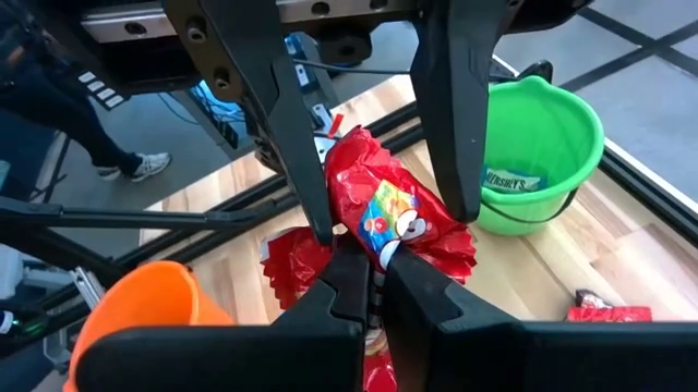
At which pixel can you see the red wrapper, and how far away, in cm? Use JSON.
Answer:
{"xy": [356, 187], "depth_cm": 9.4}

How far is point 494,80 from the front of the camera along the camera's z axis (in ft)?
1.899

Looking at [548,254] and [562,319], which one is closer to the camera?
[562,319]

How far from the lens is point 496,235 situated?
45.6cm

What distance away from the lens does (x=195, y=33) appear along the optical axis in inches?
4.01

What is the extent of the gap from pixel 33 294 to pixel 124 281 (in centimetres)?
95.4

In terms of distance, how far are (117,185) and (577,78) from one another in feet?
8.901

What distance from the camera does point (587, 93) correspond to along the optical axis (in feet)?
5.186

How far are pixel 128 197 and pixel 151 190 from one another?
0.170 meters

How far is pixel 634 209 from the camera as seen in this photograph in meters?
0.418

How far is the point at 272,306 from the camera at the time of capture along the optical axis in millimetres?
509

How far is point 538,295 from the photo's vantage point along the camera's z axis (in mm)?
400

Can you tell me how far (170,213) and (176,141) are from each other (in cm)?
206.6

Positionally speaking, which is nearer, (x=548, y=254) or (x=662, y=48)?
(x=548, y=254)

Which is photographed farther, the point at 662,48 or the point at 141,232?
the point at 662,48

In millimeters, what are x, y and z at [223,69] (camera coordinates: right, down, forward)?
(-41, -41, 117)

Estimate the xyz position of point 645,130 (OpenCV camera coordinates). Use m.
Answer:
(1.171, -0.251, 1.380)

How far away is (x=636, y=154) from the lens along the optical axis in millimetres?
1327
